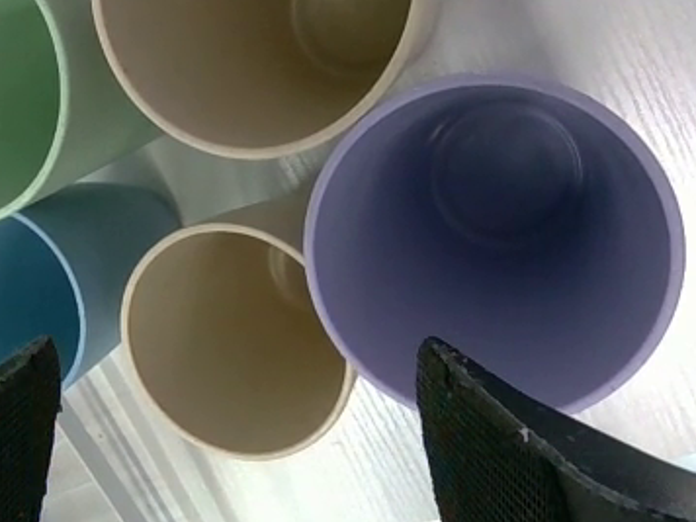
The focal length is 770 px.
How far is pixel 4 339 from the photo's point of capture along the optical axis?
289 mm

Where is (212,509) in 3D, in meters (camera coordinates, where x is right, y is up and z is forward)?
(-0.069, -0.125, 0.382)

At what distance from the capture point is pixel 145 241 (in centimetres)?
30.0

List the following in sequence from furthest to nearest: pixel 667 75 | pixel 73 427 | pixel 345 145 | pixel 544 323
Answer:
pixel 73 427
pixel 667 75
pixel 544 323
pixel 345 145

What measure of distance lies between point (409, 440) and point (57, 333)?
0.160 meters

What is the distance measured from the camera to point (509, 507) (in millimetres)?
99

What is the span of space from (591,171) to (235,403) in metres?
0.153

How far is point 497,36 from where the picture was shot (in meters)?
0.294

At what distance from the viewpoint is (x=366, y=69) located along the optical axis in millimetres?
307

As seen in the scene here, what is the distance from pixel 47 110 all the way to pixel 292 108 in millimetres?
118

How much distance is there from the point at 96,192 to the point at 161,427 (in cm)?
14.0

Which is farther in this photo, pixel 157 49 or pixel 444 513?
pixel 157 49

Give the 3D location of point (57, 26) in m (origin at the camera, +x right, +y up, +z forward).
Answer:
(-0.078, 0.063, 0.196)

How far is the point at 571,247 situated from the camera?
28.2 cm

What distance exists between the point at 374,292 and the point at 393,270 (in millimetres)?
23

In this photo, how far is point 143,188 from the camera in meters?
0.337

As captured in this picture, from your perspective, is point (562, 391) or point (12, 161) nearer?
point (562, 391)

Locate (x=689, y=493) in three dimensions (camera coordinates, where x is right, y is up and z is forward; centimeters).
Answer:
(3.3, -2.2, 7.9)

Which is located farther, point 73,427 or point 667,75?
point 73,427

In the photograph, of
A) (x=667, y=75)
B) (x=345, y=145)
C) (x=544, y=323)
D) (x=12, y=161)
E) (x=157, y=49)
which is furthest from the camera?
(x=667, y=75)

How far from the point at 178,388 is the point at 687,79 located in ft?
0.682

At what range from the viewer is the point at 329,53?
30.9 centimetres

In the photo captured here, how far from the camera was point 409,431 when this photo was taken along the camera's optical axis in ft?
1.135
